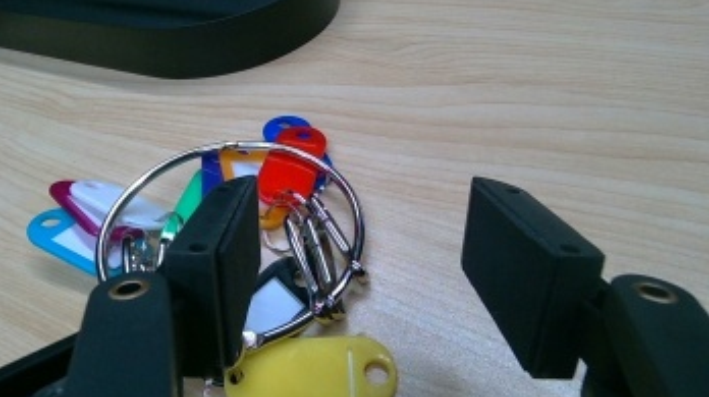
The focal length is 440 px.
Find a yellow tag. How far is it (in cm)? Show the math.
Position in the image: (314, 377)
Edges: (226, 380), (395, 375)
Apparent span = sqrt((395 - 226)^2 + (380 - 375)^2) = 169 px
Real span ≈ 4.7 cm
Distance = focal length * real span / apparent span = 440 * 4.7 / 169 = 12.2 cm
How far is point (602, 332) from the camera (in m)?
0.067
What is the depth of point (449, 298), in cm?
13.8
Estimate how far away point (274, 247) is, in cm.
15.7
